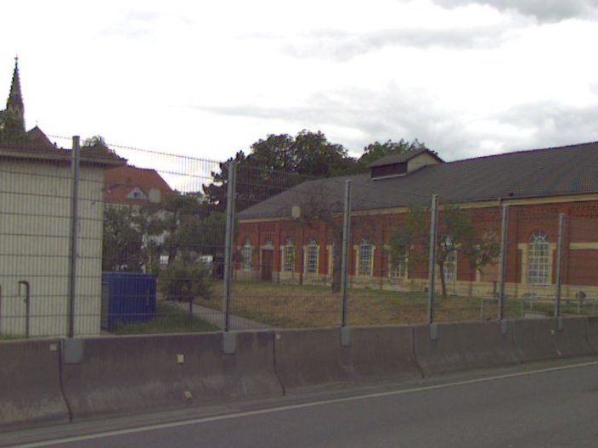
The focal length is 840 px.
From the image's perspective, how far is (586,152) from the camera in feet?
157

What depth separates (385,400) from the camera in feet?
35.1

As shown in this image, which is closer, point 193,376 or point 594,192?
point 193,376

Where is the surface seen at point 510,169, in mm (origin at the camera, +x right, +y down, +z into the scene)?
(11492, -2833, 50101)

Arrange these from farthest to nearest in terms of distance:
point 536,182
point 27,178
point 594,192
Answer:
point 536,182, point 594,192, point 27,178

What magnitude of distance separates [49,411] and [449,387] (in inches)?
245

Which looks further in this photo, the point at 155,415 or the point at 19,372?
the point at 155,415

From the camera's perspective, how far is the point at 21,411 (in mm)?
7845

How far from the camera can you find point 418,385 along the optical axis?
12.3 metres

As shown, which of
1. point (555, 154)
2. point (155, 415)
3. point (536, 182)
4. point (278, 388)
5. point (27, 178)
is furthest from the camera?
point (555, 154)

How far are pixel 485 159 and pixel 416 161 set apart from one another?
7.31 meters

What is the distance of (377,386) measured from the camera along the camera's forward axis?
39.6 feet

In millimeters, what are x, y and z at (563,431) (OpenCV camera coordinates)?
(2569, 1999, 8839)

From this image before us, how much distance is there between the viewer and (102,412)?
8.64m

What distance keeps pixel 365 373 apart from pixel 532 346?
18.5ft

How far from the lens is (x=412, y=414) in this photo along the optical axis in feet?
31.6

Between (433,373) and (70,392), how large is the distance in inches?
279

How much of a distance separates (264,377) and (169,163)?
3011mm

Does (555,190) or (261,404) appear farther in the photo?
(555,190)

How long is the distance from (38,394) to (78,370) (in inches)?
23.0

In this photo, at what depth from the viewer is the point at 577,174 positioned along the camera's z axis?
43778mm

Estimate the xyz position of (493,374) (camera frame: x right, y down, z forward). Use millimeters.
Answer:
(3046, 2358, 14193)

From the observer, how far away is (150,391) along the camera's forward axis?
9218 mm
